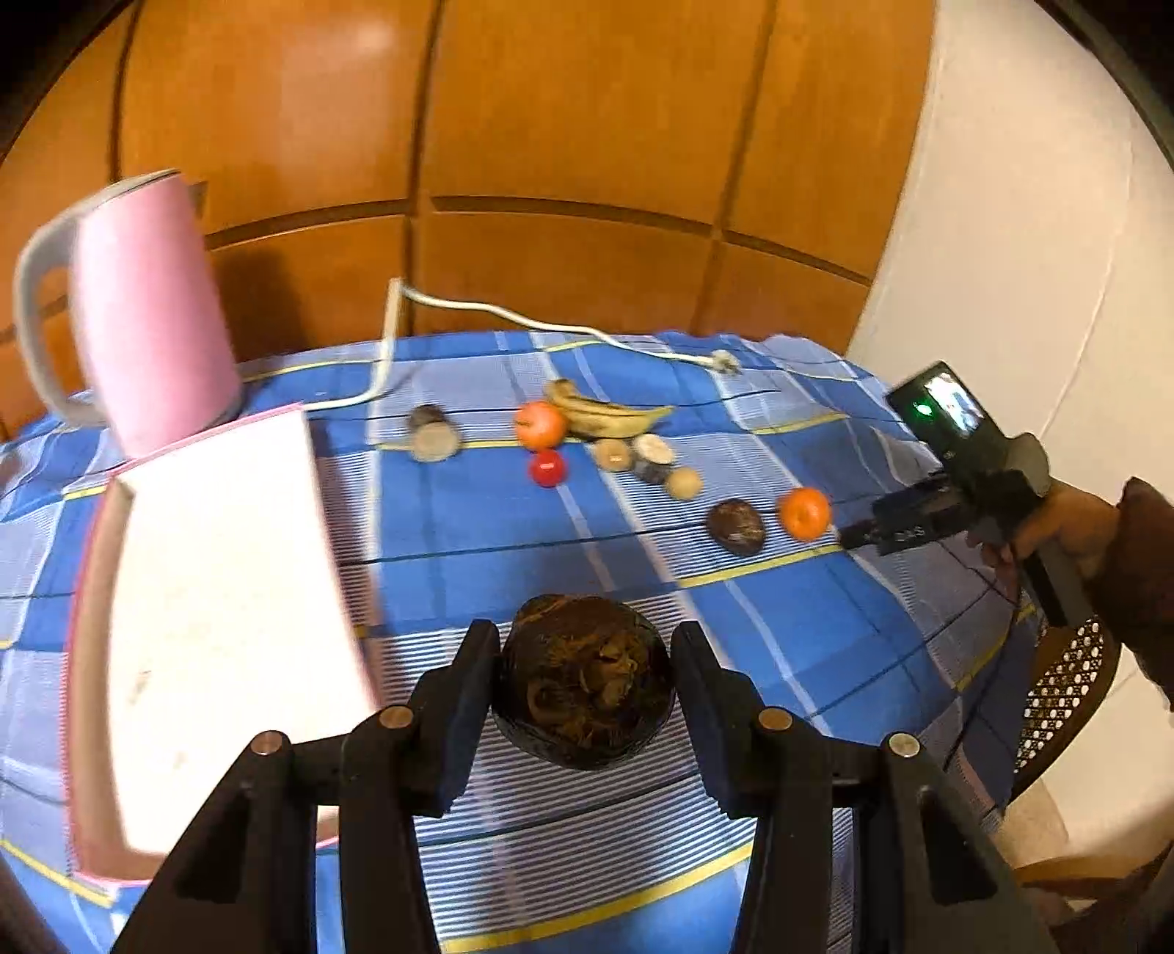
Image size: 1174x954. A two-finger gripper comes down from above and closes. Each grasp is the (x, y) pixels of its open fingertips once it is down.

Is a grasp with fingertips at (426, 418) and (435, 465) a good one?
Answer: Yes

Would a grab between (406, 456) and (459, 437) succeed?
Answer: Yes

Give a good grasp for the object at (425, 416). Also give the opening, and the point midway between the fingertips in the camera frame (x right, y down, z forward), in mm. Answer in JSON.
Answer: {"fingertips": [[390, 463], [464, 425]], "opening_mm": 71, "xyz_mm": [-113, -50, 313]}

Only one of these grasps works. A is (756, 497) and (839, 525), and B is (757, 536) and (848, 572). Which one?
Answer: A

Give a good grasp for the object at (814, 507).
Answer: [[766, 506], [834, 533]]

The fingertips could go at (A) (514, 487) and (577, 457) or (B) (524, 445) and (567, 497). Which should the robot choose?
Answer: A

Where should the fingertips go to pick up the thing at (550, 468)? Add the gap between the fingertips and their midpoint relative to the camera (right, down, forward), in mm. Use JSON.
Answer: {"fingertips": [[510, 484], [580, 460]], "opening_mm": 60, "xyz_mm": [-26, -28, 316]}

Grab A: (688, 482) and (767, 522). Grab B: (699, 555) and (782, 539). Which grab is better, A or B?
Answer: B

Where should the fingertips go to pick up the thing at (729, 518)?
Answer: [[691, 511], [775, 557]]

